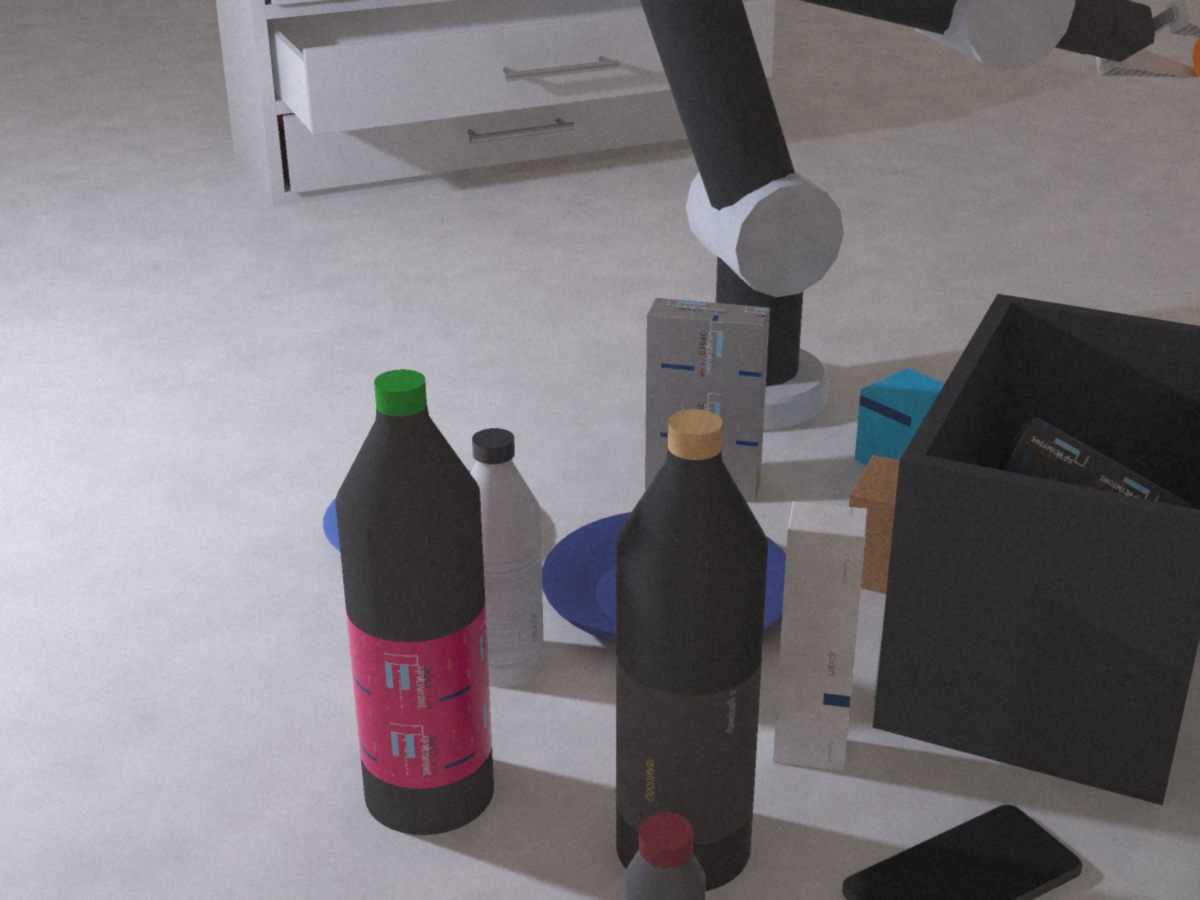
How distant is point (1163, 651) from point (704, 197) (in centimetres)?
66.1

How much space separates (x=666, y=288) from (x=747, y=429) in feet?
1.627

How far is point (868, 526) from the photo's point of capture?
1.252m

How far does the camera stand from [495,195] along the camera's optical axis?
6.933ft

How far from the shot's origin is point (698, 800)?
3.107 feet

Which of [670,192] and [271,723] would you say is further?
[670,192]

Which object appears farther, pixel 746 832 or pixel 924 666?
pixel 924 666

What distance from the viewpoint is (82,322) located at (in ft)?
5.749

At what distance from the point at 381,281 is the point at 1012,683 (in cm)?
102.2

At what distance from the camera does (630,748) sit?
0.950 meters

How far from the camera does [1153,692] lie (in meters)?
1.017

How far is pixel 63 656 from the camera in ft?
3.951

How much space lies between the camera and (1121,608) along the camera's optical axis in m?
1.000

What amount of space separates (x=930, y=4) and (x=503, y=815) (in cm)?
80.2

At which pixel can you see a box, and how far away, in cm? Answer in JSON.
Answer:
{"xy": [818, 633], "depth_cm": 103.3}

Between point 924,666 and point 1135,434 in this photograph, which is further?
point 1135,434

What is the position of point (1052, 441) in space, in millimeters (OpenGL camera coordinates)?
(326, 6, -1131)

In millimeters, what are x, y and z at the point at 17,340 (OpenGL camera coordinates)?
(-635, 119, -1711)
